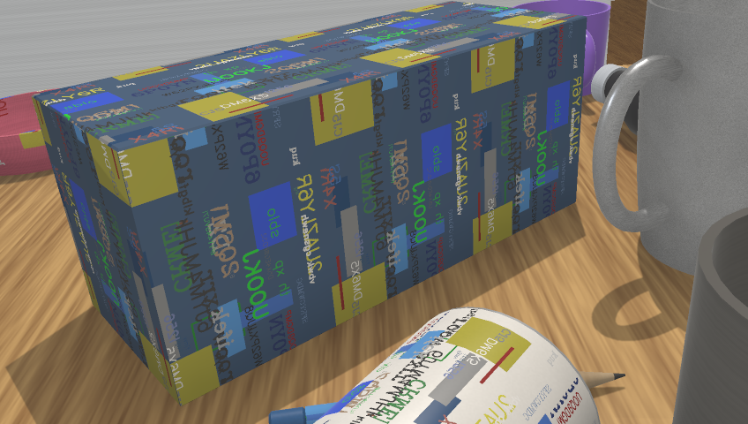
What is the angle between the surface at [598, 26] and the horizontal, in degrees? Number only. 87
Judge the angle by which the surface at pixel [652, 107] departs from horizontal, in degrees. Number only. 88
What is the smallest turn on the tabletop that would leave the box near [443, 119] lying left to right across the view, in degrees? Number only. 39
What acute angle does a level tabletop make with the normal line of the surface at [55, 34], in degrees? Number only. 0
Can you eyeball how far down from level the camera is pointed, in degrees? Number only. 26
